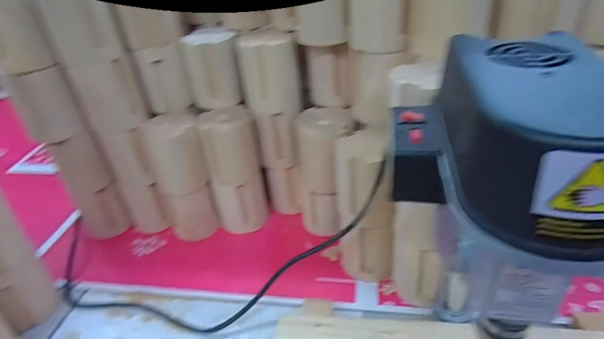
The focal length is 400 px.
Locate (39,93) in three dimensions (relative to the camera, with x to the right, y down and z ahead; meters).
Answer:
(-0.355, -0.102, 0.538)

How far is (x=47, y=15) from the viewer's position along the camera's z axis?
1.610ft

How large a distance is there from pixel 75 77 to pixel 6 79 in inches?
3.47

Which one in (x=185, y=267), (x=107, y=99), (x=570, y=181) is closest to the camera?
(x=570, y=181)

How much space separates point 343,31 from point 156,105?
0.307m

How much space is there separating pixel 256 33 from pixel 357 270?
36.3cm

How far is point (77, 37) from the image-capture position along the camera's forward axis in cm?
50.5

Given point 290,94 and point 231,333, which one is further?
point 290,94

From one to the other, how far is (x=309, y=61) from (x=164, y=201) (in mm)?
317

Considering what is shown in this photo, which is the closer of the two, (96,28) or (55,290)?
(96,28)

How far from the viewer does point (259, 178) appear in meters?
0.648

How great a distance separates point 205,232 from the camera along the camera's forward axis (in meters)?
0.660

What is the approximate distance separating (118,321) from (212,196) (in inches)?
8.58

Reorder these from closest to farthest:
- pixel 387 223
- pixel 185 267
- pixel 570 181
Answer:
pixel 570 181 < pixel 387 223 < pixel 185 267

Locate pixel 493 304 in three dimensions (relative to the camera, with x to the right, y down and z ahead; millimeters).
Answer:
(120, 85, 249)

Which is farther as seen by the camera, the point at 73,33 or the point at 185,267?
the point at 185,267

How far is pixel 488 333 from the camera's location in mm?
281

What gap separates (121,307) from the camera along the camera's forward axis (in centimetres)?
55.5

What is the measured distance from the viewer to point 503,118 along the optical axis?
18.9 cm

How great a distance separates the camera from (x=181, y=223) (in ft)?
2.155

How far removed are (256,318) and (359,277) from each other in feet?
0.492

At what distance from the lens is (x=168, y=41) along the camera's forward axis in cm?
56.5

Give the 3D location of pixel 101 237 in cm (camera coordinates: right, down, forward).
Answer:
(-33.7, 11.4, 66.9)
